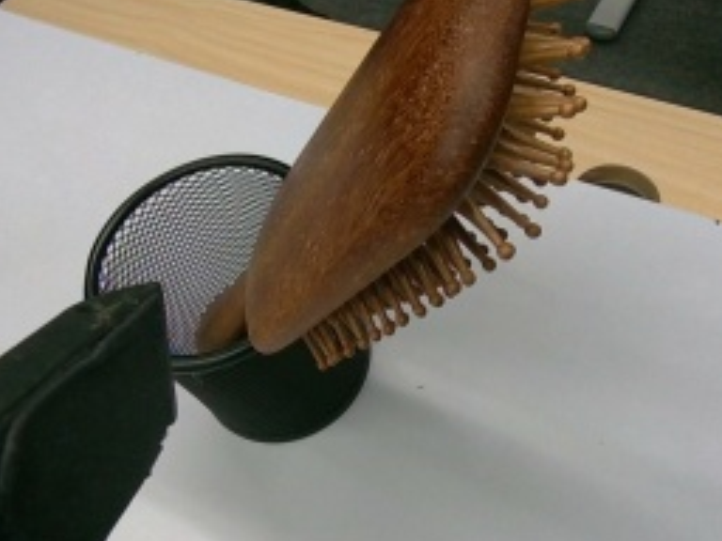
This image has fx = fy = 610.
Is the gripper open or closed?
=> Can't tell; only one jaw is clearly visible.
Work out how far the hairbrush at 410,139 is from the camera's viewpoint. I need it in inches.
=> 4.0
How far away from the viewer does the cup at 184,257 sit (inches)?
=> 10.5
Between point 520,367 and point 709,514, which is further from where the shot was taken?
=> point 520,367
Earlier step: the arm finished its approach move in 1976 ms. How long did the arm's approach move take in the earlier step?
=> 1976 ms
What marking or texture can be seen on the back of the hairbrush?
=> It has a brown wood grain with fine, lighter flecks.
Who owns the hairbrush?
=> The photo doesn't show who owns the hairbrush, so I can't tell.
